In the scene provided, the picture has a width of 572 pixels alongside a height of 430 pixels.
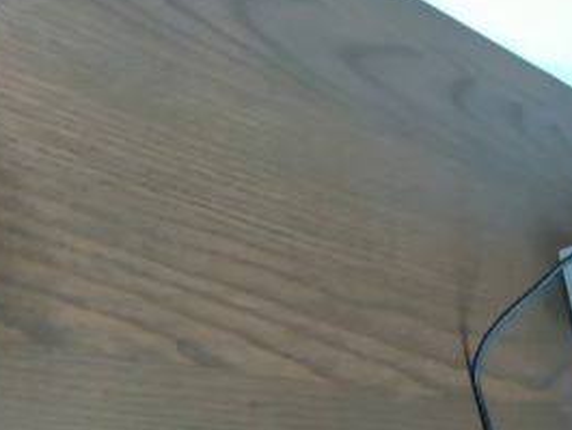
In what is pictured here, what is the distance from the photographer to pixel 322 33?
54.0 centimetres

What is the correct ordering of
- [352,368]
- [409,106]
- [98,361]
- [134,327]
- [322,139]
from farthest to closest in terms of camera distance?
[409,106]
[322,139]
[352,368]
[134,327]
[98,361]

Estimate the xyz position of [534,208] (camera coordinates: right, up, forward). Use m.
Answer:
(0.215, 0.005, 0.677)

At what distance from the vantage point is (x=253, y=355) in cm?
38.2

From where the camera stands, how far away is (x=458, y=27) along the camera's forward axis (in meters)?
0.704

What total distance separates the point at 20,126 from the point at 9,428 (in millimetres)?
144

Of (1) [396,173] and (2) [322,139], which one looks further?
(1) [396,173]

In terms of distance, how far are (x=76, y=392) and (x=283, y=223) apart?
17.9 cm

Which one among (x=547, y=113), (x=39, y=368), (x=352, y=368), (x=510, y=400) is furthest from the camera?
(x=547, y=113)

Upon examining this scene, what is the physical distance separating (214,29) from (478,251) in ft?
0.898

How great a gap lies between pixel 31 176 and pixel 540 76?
61.8cm

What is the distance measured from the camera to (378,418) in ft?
1.427

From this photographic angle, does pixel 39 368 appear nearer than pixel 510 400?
Yes

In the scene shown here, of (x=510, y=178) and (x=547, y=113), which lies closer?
(x=510, y=178)

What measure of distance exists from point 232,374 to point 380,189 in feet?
0.682

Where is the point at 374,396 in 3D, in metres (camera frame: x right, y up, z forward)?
(0.051, -0.110, 0.439)

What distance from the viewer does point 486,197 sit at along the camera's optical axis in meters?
0.622

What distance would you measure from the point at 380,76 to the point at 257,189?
0.194 metres

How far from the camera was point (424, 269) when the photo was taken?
0.523 meters

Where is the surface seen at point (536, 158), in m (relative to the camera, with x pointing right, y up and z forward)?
(0.229, 0.052, 0.718)

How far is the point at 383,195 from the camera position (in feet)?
1.702

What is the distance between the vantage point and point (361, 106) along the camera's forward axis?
54.1 cm

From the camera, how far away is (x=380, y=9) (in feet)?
2.012
